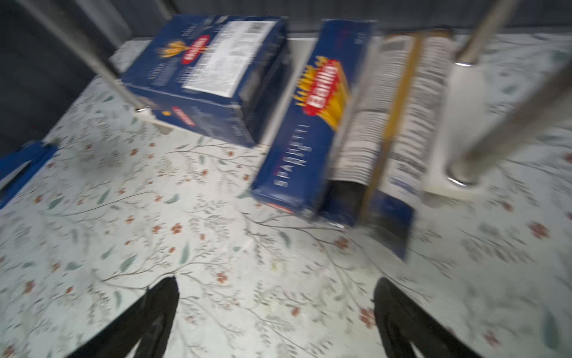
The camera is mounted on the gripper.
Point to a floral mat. (217, 248)
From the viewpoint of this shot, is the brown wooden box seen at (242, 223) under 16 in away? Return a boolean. No brown wooden box in view
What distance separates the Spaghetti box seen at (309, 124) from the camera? Approx. 8.3 in
